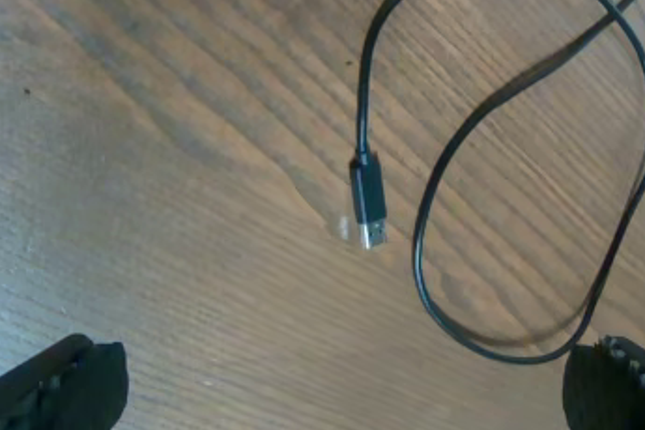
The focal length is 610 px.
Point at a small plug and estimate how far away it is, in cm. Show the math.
Pixel: (367, 167)
Endpoints: (362, 153), (375, 246)
Apparent span = sqrt((375 - 362)**2 + (246 - 153)**2) = 94 px
Real span ~ 4.7 cm
Depth = focal length * real span / apparent span = 610 * 4.7 / 94 = 30.5 cm
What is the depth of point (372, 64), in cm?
28.3
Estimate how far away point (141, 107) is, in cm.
23.3
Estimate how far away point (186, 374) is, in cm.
25.9
